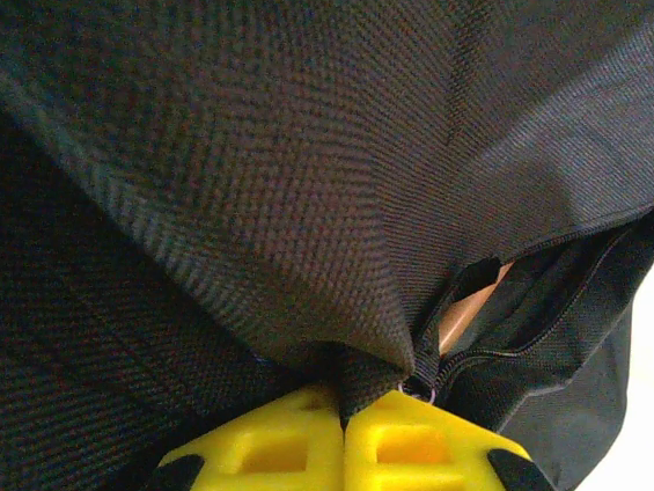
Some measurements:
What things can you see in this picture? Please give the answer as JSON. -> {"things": ["black woven fabric bag", "yellow gripper fingers", "orange-brown object inside the bag opening"]}
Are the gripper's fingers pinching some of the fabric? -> Yes, the fingers are pinching a fold of the fabric.
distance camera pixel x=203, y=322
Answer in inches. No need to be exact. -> 3
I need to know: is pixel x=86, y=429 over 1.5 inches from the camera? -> Yes.
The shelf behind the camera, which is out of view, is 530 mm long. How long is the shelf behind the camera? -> The shelf behind the camera is 530 mm long.
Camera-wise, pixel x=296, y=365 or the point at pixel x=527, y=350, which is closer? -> pixel x=296, y=365
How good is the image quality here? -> Grainy, dim and a little soft.
